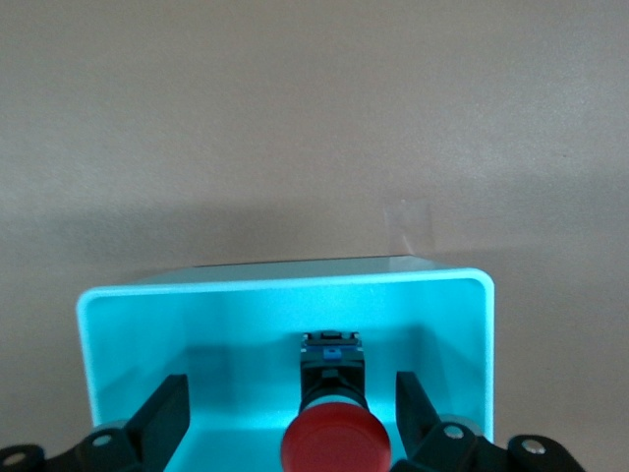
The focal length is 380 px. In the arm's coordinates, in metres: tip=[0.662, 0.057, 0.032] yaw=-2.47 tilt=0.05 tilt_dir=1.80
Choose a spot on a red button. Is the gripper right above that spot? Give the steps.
Red button: pixel (336, 438)
Going straight down, the gripper lands at: (295, 371)
Offset right in the picture: about 0.018 m
Offset up in the picture: about -0.007 m
Picture right, in the arm's axes = (cos(yaw), sin(yaw)) = (cos(-2.47), sin(-2.47)) = (-0.783, -0.622)
Picture up, in the arm's axes = (-sin(yaw), cos(yaw)) = (0.622, -0.783)
Move = offset right * picture right + offset up * picture up = 0.018 * (-0.783, -0.622) + (-0.007) * (0.622, -0.783) = (-0.018, -0.006) m
Target = tip + move = (0.662, 0.057) + (-0.018, -0.006) = (0.644, 0.051) m
Length of the move = sqrt((-0.018)^2 + (-0.006)^2) = 0.019 m
Lined up (within 0.02 m)? 0.019 < 0.02, so yes
